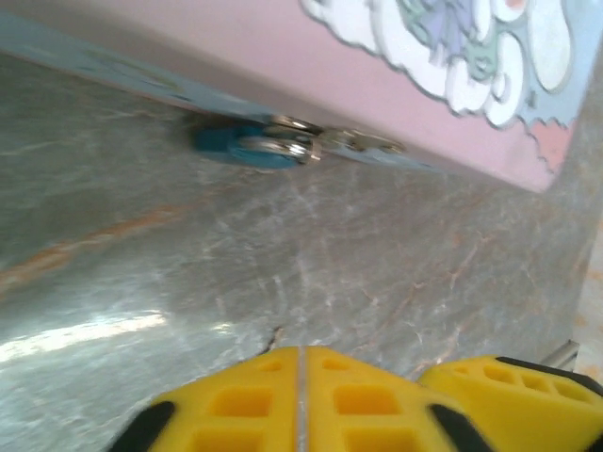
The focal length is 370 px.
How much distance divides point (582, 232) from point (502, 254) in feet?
0.661

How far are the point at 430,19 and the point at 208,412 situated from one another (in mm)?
80

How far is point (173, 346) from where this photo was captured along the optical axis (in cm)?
13.4

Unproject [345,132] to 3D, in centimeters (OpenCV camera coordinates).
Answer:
(1.0, -1.9, 7.5)

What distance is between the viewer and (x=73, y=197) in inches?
4.09

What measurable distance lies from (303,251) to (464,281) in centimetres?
15.6

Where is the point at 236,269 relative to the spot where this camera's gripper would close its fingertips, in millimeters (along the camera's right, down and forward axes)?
(-24, -18, 49)

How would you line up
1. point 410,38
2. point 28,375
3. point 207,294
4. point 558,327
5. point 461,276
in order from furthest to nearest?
point 558,327 → point 461,276 → point 207,294 → point 28,375 → point 410,38

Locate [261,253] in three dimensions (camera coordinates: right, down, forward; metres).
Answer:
(-0.014, 0.011, 0.148)

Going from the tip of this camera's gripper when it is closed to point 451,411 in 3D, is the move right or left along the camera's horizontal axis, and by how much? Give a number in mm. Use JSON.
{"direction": "right", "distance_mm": 25}

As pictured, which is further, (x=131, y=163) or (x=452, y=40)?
(x=131, y=163)

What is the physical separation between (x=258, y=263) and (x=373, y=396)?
0.279ft

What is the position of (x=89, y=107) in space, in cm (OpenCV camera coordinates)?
(-5.7, -3.3, 10.1)

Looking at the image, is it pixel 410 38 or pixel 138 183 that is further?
pixel 138 183

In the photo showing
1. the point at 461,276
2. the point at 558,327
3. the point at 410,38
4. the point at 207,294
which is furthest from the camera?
the point at 558,327

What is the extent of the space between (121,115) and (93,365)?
79 mm

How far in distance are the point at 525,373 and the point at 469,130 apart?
107 mm

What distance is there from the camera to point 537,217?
323 mm

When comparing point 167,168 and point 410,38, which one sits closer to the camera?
point 410,38

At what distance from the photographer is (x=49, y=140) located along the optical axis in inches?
3.84

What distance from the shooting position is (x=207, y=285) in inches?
5.39

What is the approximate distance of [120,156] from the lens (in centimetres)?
10.9

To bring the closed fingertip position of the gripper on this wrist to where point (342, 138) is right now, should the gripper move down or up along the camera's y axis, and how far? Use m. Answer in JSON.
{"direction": "up", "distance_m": 0.054}

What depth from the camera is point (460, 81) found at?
7.7cm

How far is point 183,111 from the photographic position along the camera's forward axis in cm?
11.8

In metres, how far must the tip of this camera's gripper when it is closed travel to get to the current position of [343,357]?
0.015

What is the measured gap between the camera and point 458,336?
27.8cm
